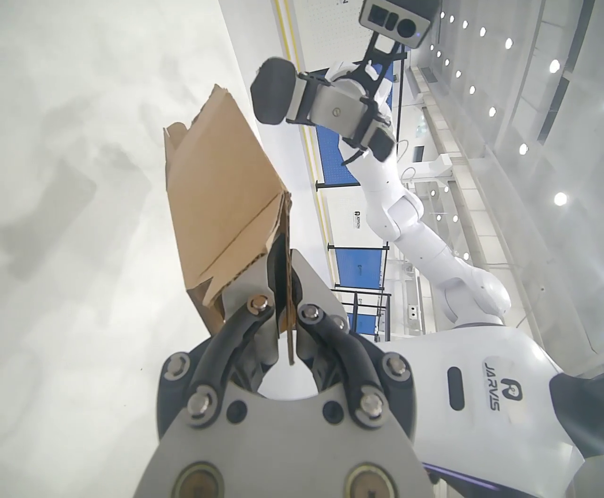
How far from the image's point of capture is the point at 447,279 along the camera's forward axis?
520 mm

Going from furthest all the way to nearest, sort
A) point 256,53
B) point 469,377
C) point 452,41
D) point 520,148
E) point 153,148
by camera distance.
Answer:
point 452,41 → point 520,148 → point 256,53 → point 469,377 → point 153,148

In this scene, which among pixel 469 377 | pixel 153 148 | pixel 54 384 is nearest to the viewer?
pixel 54 384

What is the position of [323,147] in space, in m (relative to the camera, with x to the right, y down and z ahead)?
(0.494, -1.500, 3.183)

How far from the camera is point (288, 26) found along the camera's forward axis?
2235mm

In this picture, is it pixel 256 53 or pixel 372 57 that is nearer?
pixel 372 57

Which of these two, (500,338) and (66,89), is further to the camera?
(500,338)

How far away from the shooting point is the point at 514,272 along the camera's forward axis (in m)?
3.880

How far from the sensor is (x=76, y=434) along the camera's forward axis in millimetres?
215

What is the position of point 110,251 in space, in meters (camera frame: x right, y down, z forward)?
(-0.209, -0.002, 0.258)

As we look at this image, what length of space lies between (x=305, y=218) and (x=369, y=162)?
8.852 ft

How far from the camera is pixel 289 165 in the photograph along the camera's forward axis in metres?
2.519

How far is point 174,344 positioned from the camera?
357mm

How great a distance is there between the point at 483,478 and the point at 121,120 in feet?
2.315

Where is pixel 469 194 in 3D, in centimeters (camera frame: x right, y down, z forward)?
(390.6, -126.0, 470.0)

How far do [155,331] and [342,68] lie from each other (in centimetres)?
45.5

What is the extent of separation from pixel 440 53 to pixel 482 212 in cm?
451.8

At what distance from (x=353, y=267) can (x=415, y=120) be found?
4.357m

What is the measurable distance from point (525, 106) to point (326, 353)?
19.219ft

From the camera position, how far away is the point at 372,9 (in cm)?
19.0

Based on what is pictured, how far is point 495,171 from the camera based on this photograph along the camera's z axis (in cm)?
424.6

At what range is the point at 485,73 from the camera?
416.7 cm

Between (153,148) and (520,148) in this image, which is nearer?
(153,148)
